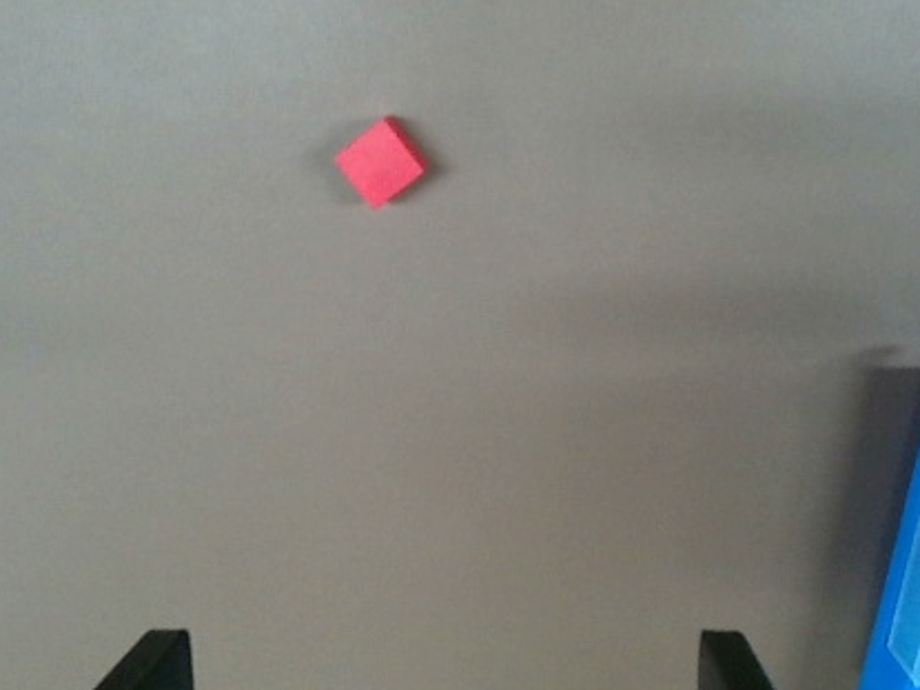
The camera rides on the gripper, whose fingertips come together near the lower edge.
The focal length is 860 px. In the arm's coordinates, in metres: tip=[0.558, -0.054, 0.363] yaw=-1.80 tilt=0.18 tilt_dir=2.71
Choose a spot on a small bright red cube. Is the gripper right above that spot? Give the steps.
Small bright red cube: pixel (384, 163)
Where the gripper would land: (504, 313)
Offset right in the image ≈ -0.059 m
Offset up in the image ≈ 0.088 m
Image right, in the arm's axes = (cos(yaw), sin(yaw)) = (cos(-1.80), sin(-1.80)) = (-0.227, -0.974)
Image up, in the arm's axes = (-sin(yaw), cos(yaw)) = (0.974, -0.227)
Move = offset right · image right + offset up · image up = -0.059 · (-0.227, -0.974) + 0.088 · (0.974, -0.227) = (0.099, 0.037) m
Goal = tip + move = (0.558, -0.054) + (0.099, 0.037) = (0.657, -0.017) m
Length of the move = √(0.099² + 0.037²) = 0.106 m
Lined up (within 0.02 m)? 0.106 ≥ 0.02, so no
